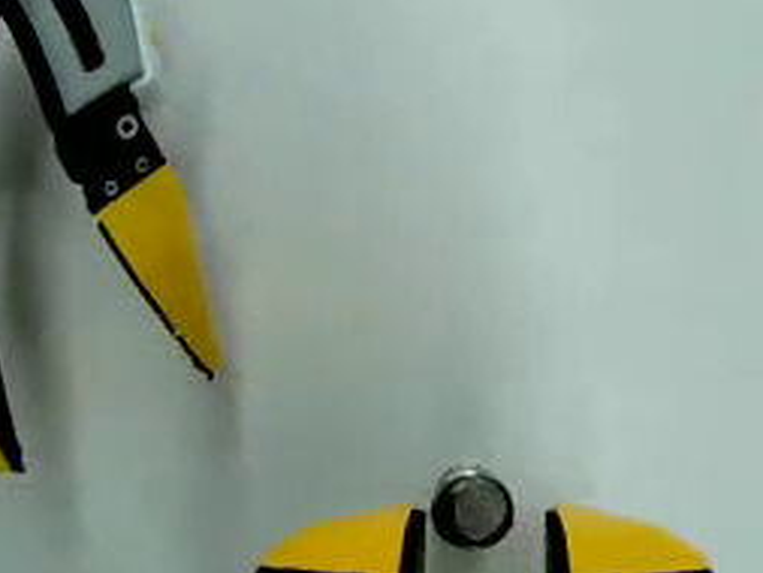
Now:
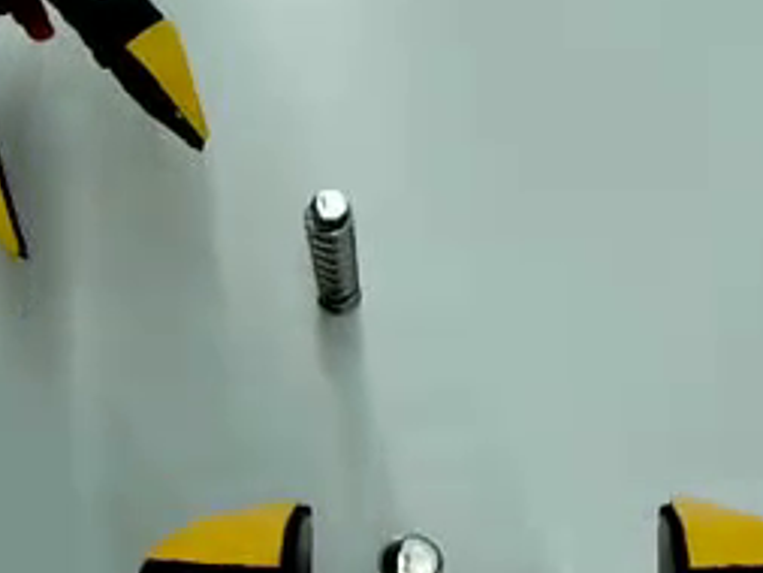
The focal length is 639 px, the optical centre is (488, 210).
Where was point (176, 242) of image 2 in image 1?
[243, 361]
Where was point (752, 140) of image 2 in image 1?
out of view
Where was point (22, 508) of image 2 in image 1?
out of view
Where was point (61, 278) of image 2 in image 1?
[87, 377]
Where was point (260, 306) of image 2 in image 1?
[353, 494]
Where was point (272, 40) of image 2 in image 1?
[425, 13]
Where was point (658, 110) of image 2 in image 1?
out of view
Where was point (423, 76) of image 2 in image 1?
[645, 121]
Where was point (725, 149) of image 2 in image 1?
out of view
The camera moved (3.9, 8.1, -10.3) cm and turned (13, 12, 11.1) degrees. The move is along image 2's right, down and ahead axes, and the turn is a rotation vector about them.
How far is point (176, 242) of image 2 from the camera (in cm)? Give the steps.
Match in image 1: (243, 361)
Lens distortion: too large to triangulate
Depth ≈ 24.1 cm
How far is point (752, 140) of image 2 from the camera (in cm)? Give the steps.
Match in image 1: out of view, so can't triangulate
Depth ≈ 32.6 cm
